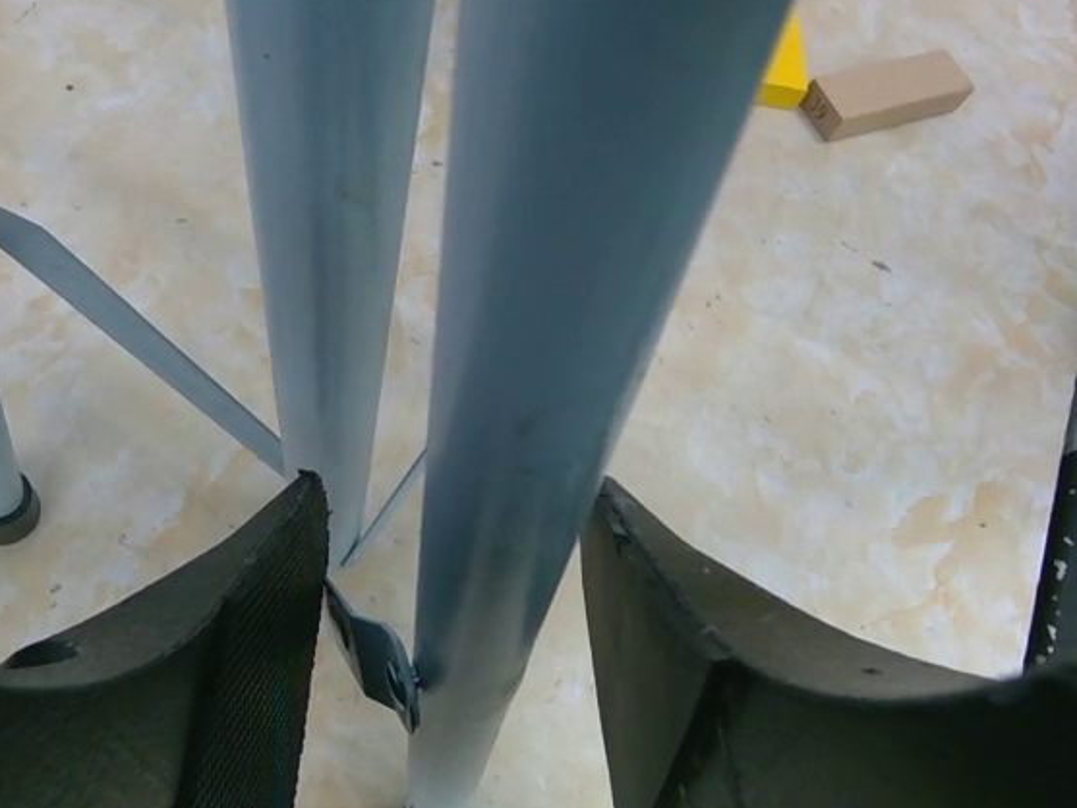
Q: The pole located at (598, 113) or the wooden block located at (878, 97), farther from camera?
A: wooden block
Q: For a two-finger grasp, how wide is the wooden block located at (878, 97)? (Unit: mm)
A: 30
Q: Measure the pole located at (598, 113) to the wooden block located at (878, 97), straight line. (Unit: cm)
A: 36.1
